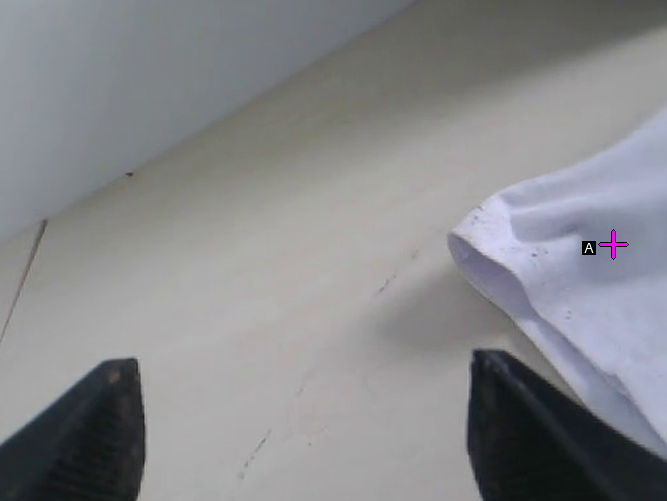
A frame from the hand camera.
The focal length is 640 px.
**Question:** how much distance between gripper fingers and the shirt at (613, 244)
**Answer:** 9.7in

